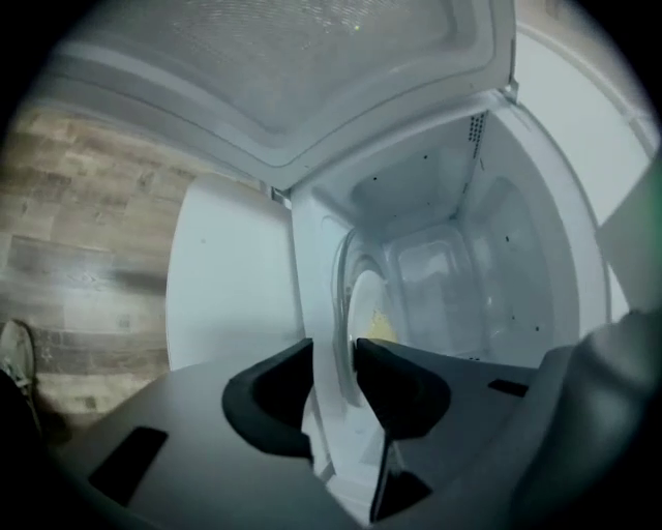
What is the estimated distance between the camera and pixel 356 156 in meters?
0.119

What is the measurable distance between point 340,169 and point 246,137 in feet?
0.273

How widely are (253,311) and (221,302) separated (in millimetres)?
26

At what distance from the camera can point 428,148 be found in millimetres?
109

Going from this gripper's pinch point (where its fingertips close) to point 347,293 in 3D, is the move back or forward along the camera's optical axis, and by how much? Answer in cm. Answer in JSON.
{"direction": "forward", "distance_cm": 2.9}

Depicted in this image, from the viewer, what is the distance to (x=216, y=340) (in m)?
0.086

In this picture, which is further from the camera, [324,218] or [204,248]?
[324,218]

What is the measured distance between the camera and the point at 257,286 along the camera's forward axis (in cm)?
12.4

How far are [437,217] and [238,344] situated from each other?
1.117 ft

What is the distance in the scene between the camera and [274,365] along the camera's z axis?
6.3cm

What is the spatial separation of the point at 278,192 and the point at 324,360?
0.169 m

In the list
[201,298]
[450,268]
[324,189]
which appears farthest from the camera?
[450,268]

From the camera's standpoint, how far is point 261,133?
90mm

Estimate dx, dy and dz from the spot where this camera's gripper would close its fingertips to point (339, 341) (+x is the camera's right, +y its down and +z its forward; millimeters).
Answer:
(-2, 9, 8)

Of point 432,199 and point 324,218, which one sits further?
point 432,199

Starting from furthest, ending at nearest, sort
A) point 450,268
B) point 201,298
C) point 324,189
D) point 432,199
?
point 450,268 → point 432,199 → point 324,189 → point 201,298

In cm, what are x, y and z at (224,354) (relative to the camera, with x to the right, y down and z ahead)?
(-7.5, 6.4, 8.7)

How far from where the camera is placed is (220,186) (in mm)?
113

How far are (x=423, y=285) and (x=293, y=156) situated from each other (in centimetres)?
32.8

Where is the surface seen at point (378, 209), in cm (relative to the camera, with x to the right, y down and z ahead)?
(6.6, -7.7, 21.3)

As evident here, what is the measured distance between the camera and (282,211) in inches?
6.59

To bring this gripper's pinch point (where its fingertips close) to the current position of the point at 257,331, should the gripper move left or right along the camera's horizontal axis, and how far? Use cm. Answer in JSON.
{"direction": "left", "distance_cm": 6.8}

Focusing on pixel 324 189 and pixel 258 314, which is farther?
pixel 324 189

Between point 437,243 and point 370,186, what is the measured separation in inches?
8.90

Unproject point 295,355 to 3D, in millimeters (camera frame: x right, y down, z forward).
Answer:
(-21, 52, 79)

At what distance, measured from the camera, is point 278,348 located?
0.122 meters

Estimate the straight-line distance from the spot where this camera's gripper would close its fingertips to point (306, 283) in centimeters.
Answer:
5.4
